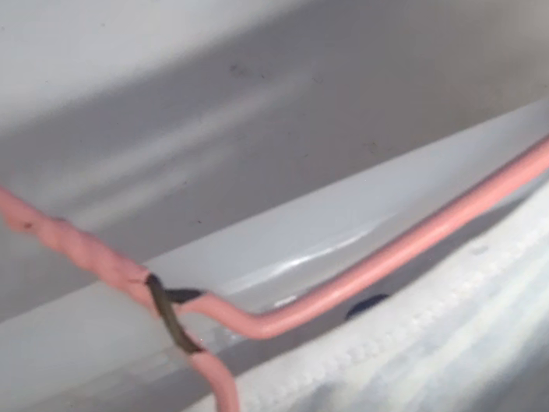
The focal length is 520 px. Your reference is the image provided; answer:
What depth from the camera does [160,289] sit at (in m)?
0.087

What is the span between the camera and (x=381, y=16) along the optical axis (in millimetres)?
221

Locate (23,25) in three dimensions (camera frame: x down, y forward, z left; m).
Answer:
(-0.067, 0.198, 0.100)

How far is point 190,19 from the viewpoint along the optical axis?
0.209 meters

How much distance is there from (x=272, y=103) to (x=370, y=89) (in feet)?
0.129

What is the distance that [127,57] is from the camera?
202mm

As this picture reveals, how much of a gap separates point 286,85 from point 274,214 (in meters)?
0.121

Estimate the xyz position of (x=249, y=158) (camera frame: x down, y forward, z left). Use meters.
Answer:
(-0.017, 0.202, 0.011)

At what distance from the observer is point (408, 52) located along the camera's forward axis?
0.220 metres

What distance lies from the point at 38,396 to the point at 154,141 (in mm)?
120

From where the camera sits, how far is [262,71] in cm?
20.9

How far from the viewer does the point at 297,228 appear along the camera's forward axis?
0.098 meters

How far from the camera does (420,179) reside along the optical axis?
3.91 inches

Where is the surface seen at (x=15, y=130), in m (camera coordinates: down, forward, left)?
(-0.027, 0.191, 0.100)

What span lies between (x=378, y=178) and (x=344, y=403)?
0.046 meters

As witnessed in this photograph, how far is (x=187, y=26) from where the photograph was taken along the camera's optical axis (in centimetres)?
20.8

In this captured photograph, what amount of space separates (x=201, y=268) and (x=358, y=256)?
0.029 m
